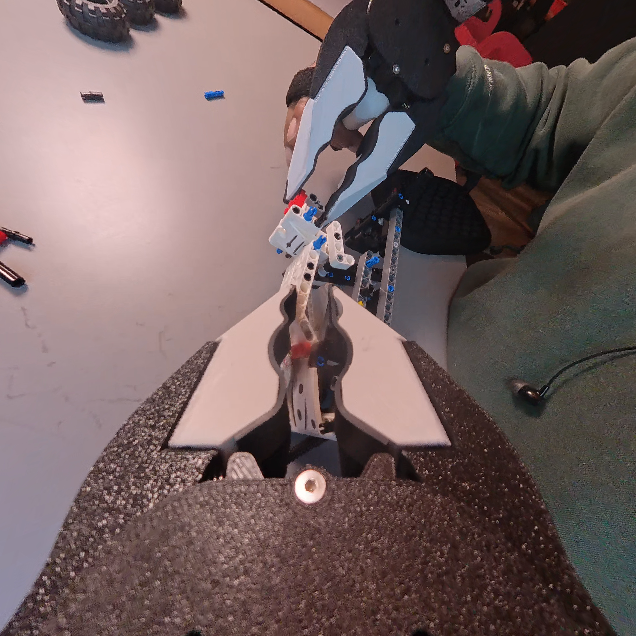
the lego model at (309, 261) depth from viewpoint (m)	0.162
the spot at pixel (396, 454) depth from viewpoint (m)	0.063
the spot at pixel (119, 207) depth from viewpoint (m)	0.203
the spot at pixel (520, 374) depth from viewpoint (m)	0.210
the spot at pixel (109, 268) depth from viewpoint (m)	0.183
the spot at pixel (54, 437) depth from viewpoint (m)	0.139
